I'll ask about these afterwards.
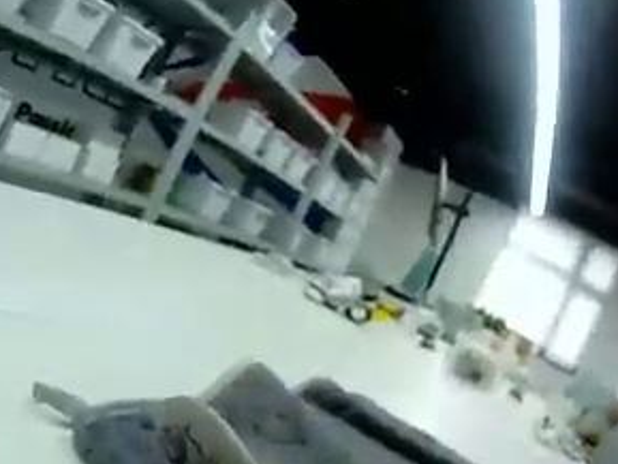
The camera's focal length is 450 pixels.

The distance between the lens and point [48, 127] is 2.35 m.
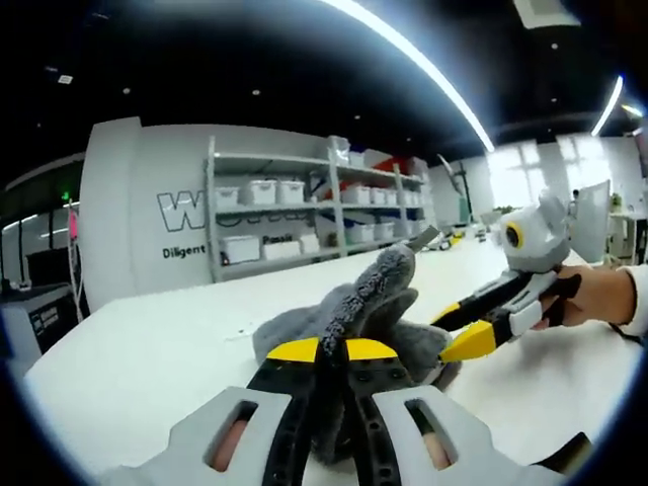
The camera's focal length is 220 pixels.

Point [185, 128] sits 2.05 m from the camera.
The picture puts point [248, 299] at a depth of 0.55 m.
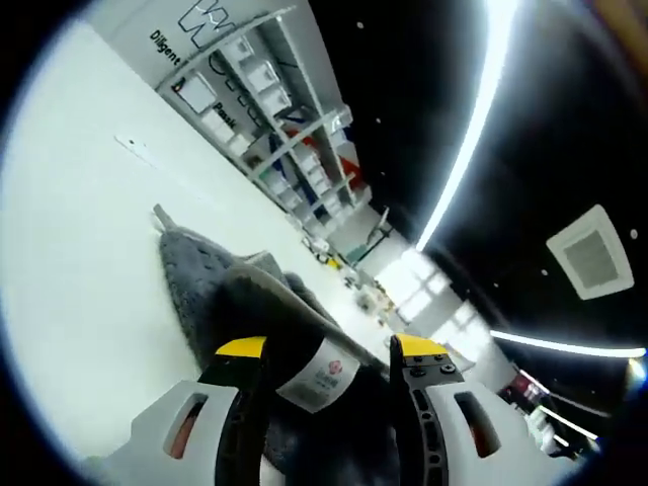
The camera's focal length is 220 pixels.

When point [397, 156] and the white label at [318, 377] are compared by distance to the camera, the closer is the white label at [318, 377].
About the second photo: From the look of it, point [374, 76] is 2.11 m from the camera.
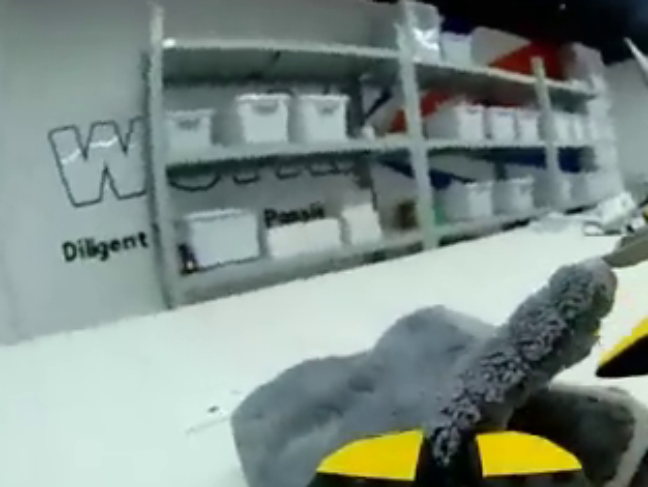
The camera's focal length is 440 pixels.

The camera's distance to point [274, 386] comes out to 0.23 m.
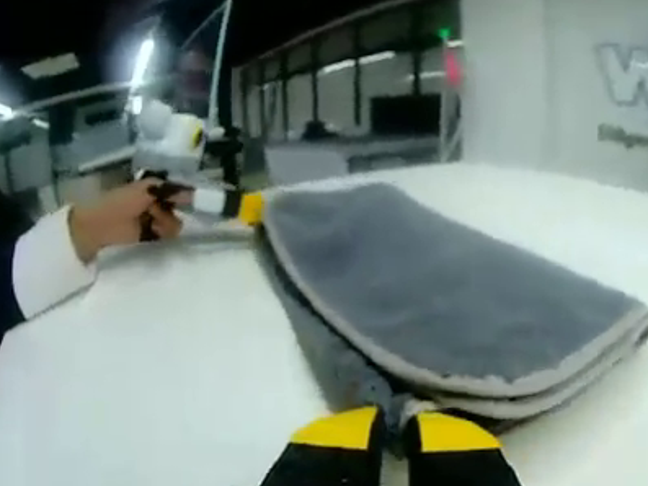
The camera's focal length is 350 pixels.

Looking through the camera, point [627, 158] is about 1.67 m away.
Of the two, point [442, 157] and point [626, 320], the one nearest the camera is point [626, 320].
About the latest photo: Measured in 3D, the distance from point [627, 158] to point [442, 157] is 1.50 m.
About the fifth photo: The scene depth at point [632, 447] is 0.09 m.
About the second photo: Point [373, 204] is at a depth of 3.16 m.
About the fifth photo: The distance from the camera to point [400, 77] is 3.75 m.
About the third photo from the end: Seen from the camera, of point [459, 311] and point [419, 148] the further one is point [459, 311].
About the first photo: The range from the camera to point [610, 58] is 2.50 m.
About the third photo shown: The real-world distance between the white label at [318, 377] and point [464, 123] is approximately 2.72 m.
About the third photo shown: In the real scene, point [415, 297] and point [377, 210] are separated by 2.77 m, point to point.
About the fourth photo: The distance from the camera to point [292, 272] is 2.82 m.
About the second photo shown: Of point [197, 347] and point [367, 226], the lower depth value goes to point [197, 347].
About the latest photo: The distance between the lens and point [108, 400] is 0.16 m.
